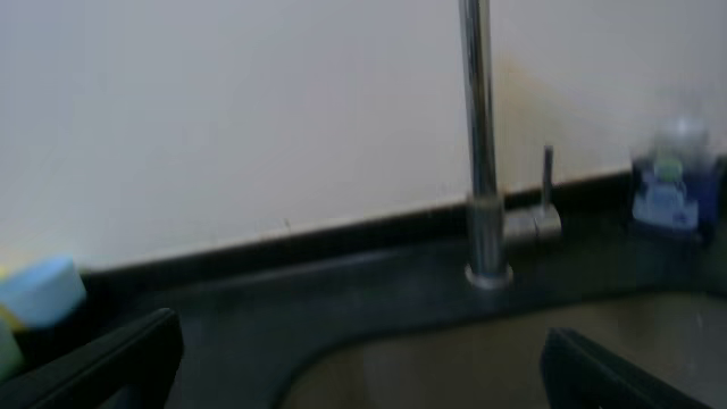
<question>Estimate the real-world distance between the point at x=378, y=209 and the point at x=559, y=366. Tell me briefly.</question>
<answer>Roughly 15.7 in.</answer>
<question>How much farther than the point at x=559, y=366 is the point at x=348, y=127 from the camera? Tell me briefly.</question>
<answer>by 13.9 in</answer>
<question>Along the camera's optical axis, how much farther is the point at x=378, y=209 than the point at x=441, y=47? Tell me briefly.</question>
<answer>3.0 in behind.</answer>
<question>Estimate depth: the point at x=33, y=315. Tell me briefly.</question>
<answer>Looks like 16.0 in.</answer>
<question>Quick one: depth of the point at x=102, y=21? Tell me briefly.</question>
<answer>Around 15.2 in.</answer>
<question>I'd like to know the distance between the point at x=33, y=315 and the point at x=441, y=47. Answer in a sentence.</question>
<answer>It's about 21.2 in.</answer>
